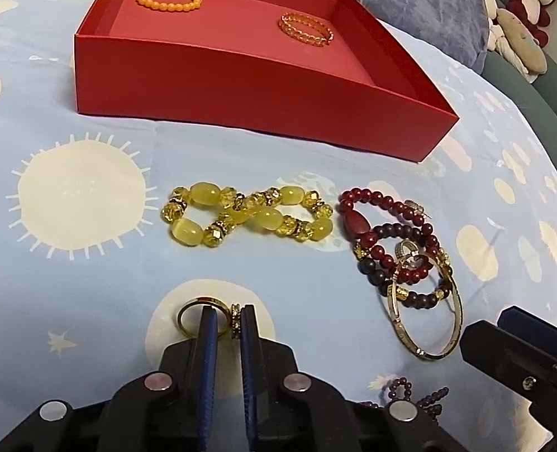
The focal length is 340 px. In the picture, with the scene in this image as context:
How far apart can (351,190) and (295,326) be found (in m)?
0.095

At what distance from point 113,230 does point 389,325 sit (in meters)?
0.137

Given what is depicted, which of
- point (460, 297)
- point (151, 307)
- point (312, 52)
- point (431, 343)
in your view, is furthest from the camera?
point (312, 52)

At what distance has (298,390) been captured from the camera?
0.251 ft

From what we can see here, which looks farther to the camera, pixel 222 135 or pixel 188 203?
pixel 222 135

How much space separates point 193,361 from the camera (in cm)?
8.7

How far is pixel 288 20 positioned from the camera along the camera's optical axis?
0.320m

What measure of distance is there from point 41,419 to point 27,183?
11.2 cm

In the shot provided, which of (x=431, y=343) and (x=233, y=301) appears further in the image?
(x=431, y=343)

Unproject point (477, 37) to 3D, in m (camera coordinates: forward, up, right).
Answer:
(1.052, 0.736, 0.827)

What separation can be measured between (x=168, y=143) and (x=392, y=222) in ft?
0.448

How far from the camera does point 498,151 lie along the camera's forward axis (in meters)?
0.365

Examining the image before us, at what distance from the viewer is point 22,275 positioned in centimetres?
10.5

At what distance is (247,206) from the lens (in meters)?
0.151

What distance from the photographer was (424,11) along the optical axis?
0.934 metres

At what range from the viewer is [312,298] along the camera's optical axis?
0.152 m

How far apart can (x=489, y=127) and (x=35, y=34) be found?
523 mm

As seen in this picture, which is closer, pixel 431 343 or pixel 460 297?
pixel 431 343

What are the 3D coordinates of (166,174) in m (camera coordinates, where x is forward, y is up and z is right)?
(0.157, 0.025, -0.053)

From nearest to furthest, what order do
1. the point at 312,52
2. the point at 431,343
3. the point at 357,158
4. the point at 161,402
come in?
the point at 161,402 < the point at 431,343 < the point at 357,158 < the point at 312,52

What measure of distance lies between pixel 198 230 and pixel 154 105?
7.5cm

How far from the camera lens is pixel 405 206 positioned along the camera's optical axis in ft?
0.668

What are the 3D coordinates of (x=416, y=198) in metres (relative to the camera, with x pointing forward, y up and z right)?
(0.226, 0.019, 0.096)
